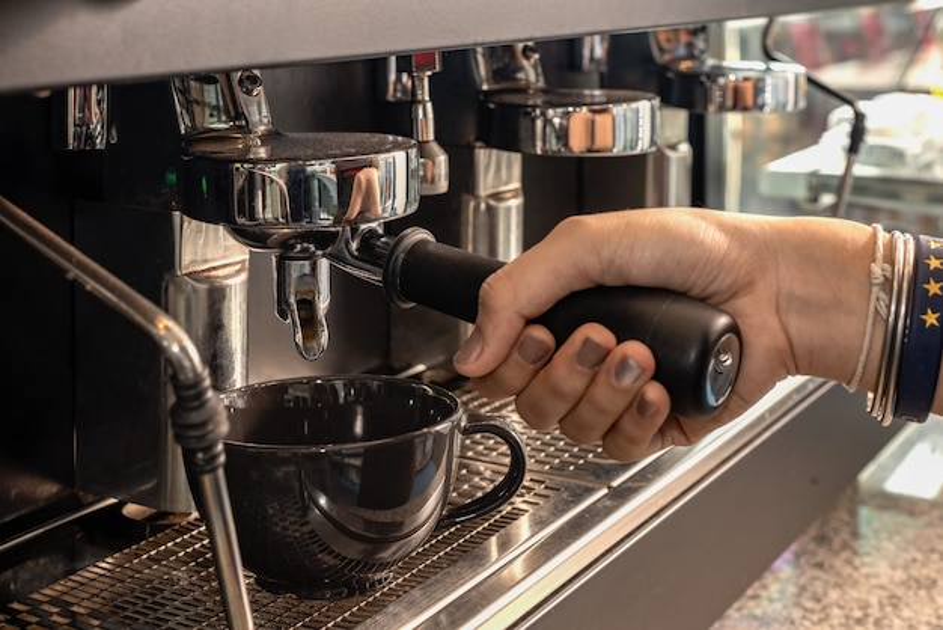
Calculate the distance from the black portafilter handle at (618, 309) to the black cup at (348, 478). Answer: About 4.5 inches.
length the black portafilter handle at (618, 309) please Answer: I'd guess 5.2 inches.
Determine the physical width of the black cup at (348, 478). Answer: I'd say 4.1 inches.
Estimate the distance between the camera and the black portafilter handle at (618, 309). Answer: I'd say 31.5 inches.
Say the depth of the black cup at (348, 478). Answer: That's 30.6 inches.
